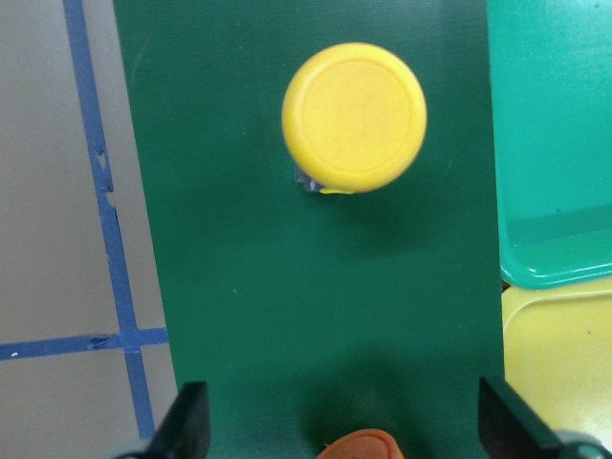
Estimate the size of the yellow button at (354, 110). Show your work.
Real size ≈ 4.2 cm
Endpoints: (354, 43), (354, 191)
Size in the image = 191 − 43 = 148 px
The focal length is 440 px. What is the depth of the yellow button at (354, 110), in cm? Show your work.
Distance = focal length × real size ÷ size in the image = 440 × 4.2 ÷ 148 = 12.5 cm
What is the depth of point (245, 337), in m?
0.195
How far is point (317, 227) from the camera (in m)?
0.190
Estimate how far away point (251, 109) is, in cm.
18.1
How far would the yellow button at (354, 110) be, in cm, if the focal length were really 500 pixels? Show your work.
Distance = focal length × real size ÷ size in the image = 500 × 4.2 ÷ 148 = 14.2 cm
